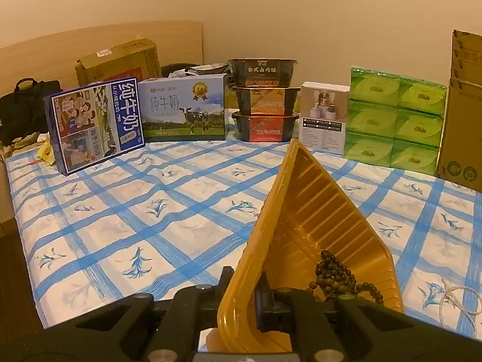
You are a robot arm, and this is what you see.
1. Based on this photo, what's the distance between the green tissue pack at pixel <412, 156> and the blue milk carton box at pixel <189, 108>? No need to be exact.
26 in.
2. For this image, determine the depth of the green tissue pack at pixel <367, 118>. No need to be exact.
26 in.
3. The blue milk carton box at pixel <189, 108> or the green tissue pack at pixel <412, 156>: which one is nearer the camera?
The green tissue pack.
